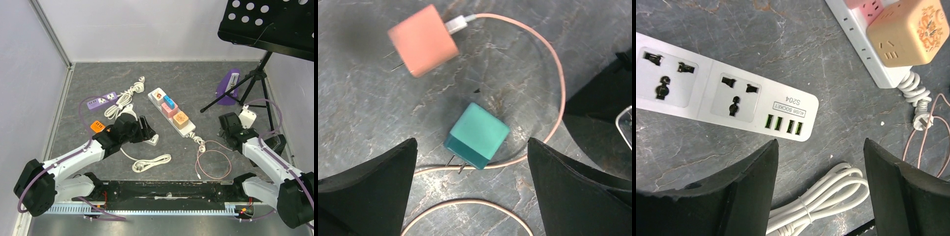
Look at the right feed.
does the gripper need to shift right to line up with the short white socket strip at 711,93
no
What's the remaining forward stroke to the short white socket strip at 711,93? (Unit: millimetres) A rough figure will do.
39
